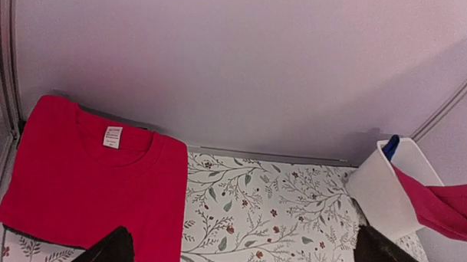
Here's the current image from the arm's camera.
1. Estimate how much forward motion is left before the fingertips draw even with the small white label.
I'd say 25.1 cm.
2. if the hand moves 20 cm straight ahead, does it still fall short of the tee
Nope
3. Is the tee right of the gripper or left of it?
Easy: left.
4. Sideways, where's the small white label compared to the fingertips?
19.9 cm to the left, more or less.
